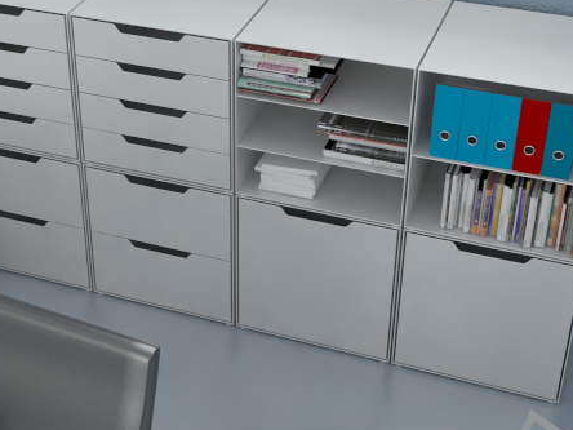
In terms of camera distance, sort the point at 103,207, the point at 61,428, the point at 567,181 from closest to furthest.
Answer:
1. the point at 61,428
2. the point at 567,181
3. the point at 103,207

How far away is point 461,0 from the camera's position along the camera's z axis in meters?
3.82

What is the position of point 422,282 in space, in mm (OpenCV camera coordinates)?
(443, 219, 3792)

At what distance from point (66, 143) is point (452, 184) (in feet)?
4.41

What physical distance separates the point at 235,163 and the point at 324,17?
556 millimetres

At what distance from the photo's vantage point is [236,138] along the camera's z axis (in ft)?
12.2

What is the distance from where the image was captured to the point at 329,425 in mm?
3772

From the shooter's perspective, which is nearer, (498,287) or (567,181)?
(567,181)

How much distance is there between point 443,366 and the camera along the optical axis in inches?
156

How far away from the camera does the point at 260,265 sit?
3.98 metres

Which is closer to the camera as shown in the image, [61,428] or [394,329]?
[61,428]

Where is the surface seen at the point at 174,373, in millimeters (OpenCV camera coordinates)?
(-387, 549, 3955)

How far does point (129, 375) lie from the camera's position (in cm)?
264

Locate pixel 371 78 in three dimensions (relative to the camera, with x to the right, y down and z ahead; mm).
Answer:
(274, -446, 3743)

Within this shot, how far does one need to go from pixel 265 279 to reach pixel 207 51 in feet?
2.86

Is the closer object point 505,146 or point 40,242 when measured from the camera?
point 505,146

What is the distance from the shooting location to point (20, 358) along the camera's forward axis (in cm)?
275

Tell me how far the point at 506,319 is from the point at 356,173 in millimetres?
696

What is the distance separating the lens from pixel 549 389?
3.86 meters

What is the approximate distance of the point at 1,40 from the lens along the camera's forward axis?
3.81m

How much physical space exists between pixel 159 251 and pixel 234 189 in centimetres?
77

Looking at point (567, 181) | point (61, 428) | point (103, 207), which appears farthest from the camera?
point (103, 207)

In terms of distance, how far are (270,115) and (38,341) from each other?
1455 mm
